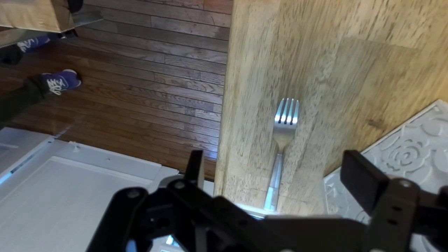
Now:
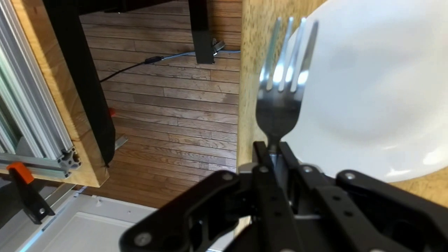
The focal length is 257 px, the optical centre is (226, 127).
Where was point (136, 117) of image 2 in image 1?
[119, 50]
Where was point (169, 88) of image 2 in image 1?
[157, 16]
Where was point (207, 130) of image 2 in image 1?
[196, 70]
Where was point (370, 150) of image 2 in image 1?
out of view
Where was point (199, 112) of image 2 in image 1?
[189, 48]
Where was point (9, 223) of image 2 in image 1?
out of view
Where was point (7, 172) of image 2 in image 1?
out of view
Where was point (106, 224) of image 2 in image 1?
[84, 170]
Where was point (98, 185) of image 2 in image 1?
[59, 28]
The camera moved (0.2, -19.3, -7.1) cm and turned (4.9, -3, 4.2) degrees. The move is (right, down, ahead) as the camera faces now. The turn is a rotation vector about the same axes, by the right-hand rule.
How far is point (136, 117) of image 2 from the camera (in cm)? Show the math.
Same point in image 1: (119, 50)
Lens distortion: small
Corrected for the turn = (119, 50) rotated by (-4.9, 3, -4.2) degrees = (132, 82)
Parallax in y = 82 - 117 = -35 px
Pixels from centre = 82 - 127 = -45 px
Depth = (focal length · move down - pixels from centre · move ahead) / parallax = (257 · (-19.3) - (-45) · (-7.1)) / (-35) = (-4960.1 - 319.5) / (-35) = -5279.6 / (-35) = 150.8 cm
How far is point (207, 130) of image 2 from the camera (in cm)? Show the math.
Same point in image 1: (196, 70)
Lens distortion: small
Corrected for the turn = (196, 70) rotated by (-4.9, 3, -4.2) degrees = (207, 95)
Parallax in y = 95 - 130 = -35 px
Pixels from centre = 95 - 127 = -32 px
Depth = (focal length · move down - pixels from centre · move ahead) / parallax = (257 · (-19.3) - (-32) · (-7.1)) / (-35) = (-4960.1 - 227.2) / (-35) = -5187.3 / (-35) = 148.2 cm
